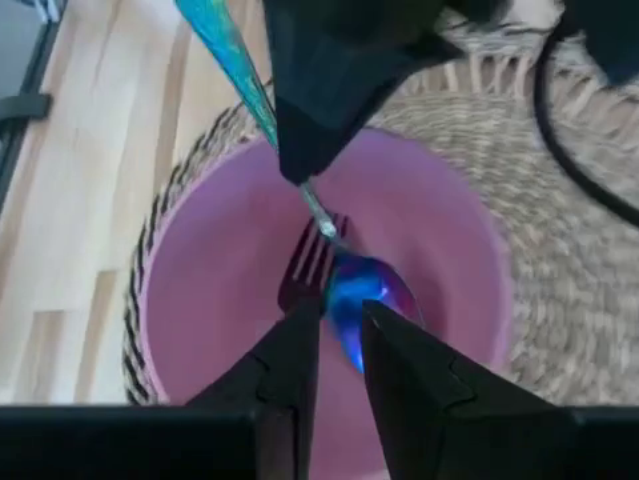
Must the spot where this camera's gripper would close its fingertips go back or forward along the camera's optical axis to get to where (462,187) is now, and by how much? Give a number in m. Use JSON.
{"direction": "forward", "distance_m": 0.068}

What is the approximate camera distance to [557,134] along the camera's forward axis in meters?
0.26

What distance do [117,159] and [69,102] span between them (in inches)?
3.55

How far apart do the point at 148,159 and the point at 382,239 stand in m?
0.19

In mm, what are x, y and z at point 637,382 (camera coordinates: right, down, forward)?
(148, 66, 206)

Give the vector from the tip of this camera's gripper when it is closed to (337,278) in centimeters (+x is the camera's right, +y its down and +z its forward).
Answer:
(0.3, -0.1, 9.8)

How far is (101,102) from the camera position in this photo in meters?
0.35

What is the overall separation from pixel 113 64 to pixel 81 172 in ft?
0.36

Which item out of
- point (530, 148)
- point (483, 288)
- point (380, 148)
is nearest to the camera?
point (483, 288)

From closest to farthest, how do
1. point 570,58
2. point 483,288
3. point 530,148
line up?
point 483,288 < point 530,148 < point 570,58

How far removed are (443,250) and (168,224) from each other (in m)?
0.13

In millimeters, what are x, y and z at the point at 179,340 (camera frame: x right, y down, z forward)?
(-63, 45, 188)

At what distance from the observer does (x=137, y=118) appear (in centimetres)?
33.7

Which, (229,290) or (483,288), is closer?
(483,288)

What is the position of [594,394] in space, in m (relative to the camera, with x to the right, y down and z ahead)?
(0.129, 0.072, 0.206)

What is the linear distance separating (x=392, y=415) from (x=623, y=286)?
0.657 feet

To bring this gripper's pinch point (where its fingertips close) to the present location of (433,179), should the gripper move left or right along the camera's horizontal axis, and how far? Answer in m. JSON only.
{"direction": "right", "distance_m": 0.044}

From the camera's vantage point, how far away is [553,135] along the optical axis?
0.26 m

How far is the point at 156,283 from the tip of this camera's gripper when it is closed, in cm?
11.3

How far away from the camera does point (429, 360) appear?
0.237ft

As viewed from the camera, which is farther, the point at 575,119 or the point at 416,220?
the point at 575,119

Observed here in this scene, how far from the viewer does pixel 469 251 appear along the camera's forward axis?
184 millimetres

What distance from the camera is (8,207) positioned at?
32.4 centimetres

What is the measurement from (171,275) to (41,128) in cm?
25.3

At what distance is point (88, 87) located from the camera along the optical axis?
36.3cm

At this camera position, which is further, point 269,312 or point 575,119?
point 575,119

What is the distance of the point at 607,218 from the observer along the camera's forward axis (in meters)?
0.24
